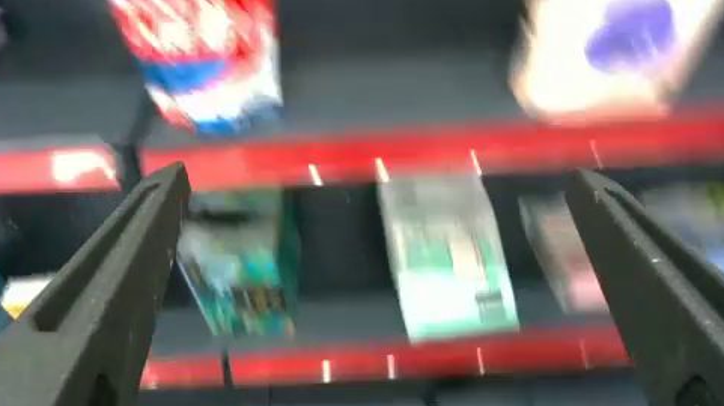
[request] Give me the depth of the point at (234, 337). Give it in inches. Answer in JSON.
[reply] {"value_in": 33.2}
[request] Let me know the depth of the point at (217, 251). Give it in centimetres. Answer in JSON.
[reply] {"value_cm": 70.0}
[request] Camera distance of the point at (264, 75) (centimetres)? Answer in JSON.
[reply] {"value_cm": 50.3}
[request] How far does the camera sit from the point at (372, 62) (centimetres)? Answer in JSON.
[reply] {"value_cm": 60.5}
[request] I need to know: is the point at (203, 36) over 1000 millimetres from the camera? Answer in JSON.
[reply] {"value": false}
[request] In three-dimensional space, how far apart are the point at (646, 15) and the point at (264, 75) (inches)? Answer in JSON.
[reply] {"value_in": 13.8}
